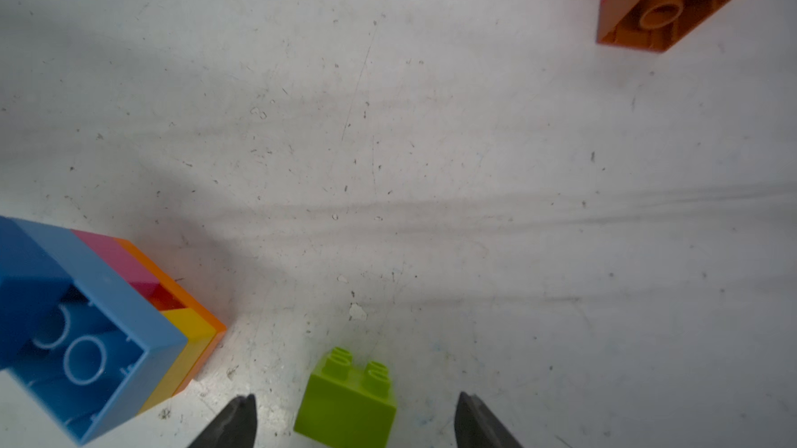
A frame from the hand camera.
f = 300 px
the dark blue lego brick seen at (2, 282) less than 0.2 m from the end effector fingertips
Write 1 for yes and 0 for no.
1
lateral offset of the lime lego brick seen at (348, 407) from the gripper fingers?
0.003 m to the left
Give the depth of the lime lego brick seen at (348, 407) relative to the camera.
0.104 m
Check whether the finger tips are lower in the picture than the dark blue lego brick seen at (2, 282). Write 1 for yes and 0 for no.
1
